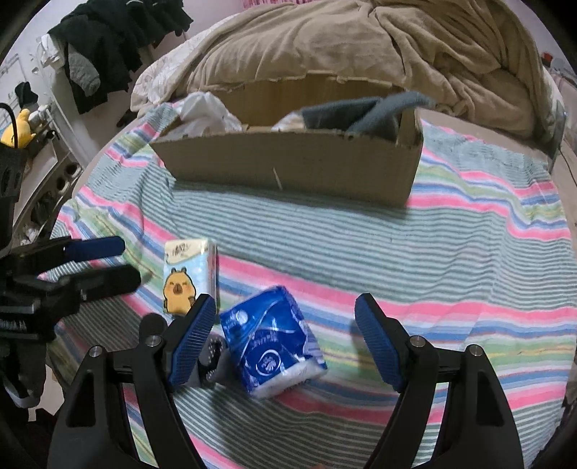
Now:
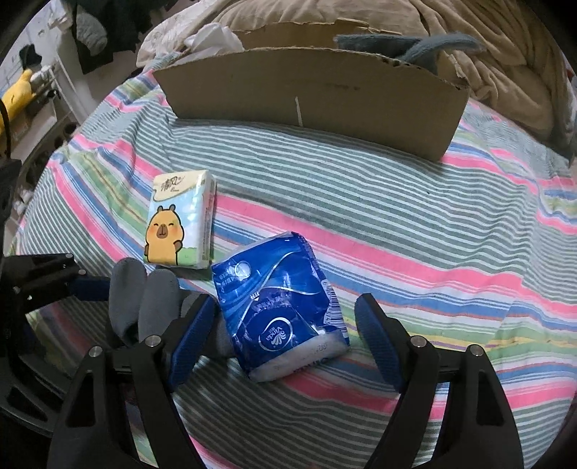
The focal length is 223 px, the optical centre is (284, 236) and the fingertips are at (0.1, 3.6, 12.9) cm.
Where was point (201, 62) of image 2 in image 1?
[192, 140]
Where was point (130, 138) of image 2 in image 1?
[136, 202]
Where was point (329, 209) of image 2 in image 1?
[306, 265]
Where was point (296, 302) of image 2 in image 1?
[282, 338]
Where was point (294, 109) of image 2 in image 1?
[274, 178]
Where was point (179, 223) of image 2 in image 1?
[191, 282]
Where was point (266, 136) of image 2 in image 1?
[253, 202]
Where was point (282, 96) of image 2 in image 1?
[263, 167]
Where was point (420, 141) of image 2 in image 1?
[382, 194]
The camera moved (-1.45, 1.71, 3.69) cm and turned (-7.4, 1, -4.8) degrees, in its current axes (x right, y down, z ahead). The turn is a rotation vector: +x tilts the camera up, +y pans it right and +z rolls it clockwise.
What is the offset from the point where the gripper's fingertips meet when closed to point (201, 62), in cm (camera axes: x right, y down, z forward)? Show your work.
Same point in image 1: (192, 140)
Lens distortion: too large to triangulate
Estimated depth ≈ 12.0 cm
Right of the camera ≈ -6.2 cm
Down from the camera ≈ -13.1 cm
From the fingertips = (right, down, depth) - fingertips = (-6.2, -13.1, 12.0) - (0.1, 3.6, 12.9) = (-6.3, -16.7, -0.9) cm
Would closing now pinch that exact spot? no
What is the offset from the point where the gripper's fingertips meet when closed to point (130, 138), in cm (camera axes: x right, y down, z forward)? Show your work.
Same point in image 1: (136, 202)
Lens distortion: too large to triangulate
Estimated depth ≈ 17.3 cm
Right of the camera ≈ -16.1 cm
Down from the camera ≈ -10.1 cm
From the fingertips = (right, down, depth) - fingertips = (-16.1, -10.1, 17.3) - (0.1, 3.6, 12.9) = (-16.2, -13.7, 4.4) cm
Would closing now pinch that exact spot? no
